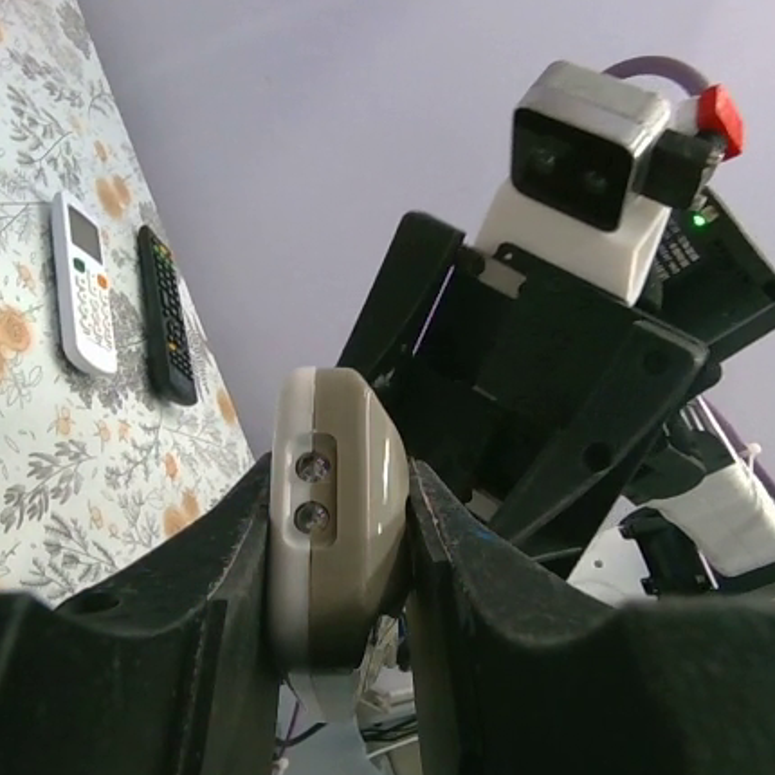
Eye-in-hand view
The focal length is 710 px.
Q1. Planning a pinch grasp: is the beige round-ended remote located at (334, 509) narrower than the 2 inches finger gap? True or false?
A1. True

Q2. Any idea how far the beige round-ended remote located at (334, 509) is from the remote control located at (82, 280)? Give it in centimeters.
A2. Roughly 44.3 centimeters

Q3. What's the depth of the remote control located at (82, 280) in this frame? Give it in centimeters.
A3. Roughly 49.4 centimeters

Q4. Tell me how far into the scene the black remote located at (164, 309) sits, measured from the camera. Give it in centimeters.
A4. Roughly 62.8 centimeters

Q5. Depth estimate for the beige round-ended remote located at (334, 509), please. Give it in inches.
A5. Roughly 4.1 inches

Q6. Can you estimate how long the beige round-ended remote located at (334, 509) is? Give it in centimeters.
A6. Roughly 6.1 centimeters

